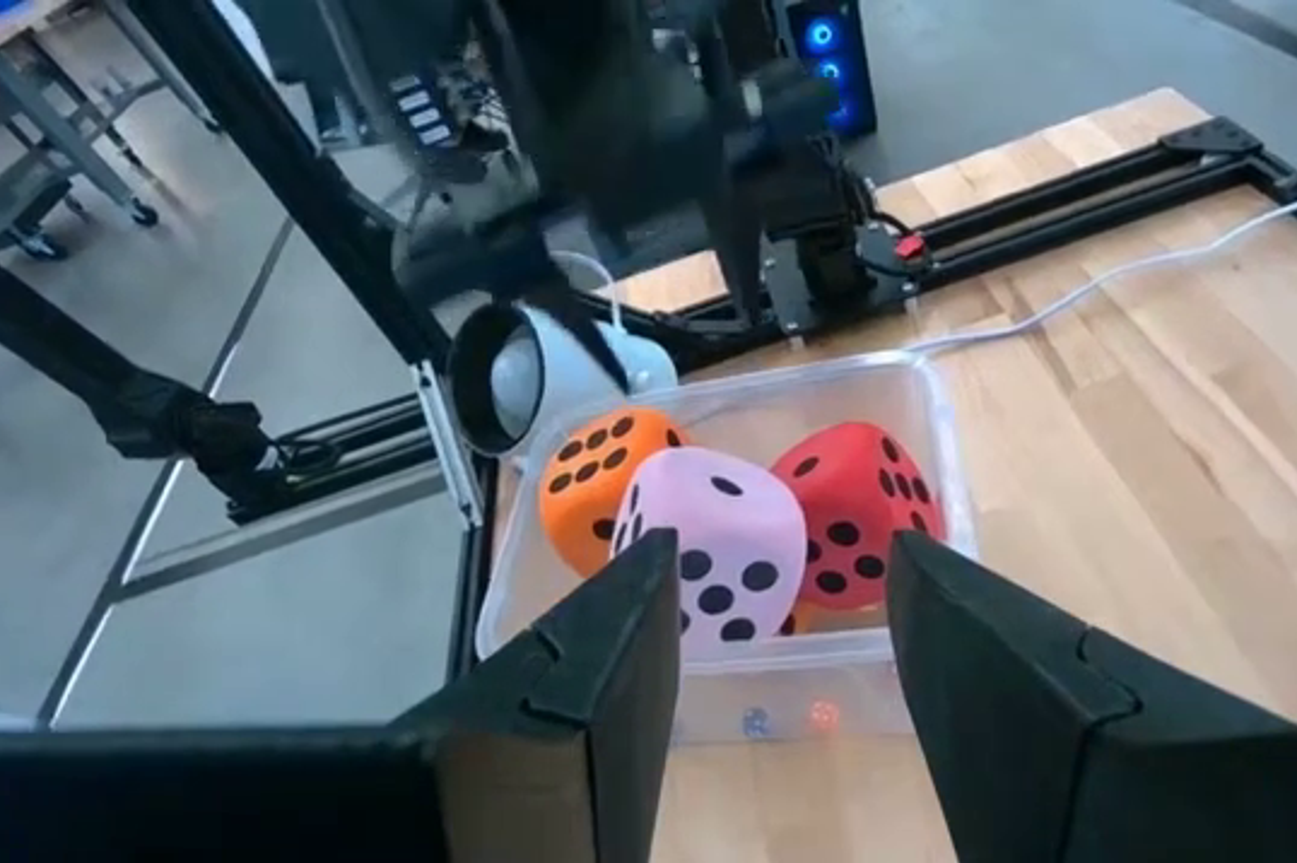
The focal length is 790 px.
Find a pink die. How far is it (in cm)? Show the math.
Position in the image: (700, 492)
Edges: (654, 456), (777, 626)
Size in pixels = sqrt((777 - 654)**2 + (626 - 456)**2) = 210 px
Actual size ~ 10.0 cm
Depth = focal length * actual size / size in pixels = 790 * 10.0 / 210 = 37.6 cm
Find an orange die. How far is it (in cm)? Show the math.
Position in the image: (591, 468)
Edges: (554, 546), (649, 409)
Size in pixels = sqrt((649 - 554)**2 + (546 - 409)**2) = 167 px
Actual size ~ 9.4 cm
Depth = focal length * actual size / size in pixels = 790 * 9.4 / 167 = 44.5 cm
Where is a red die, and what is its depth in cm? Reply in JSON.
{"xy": [849, 471], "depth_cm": 40.0}
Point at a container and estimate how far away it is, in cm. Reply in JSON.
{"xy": [789, 685], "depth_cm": 39.7}
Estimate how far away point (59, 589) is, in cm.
227.5
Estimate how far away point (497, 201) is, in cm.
26.4
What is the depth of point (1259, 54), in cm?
225.2
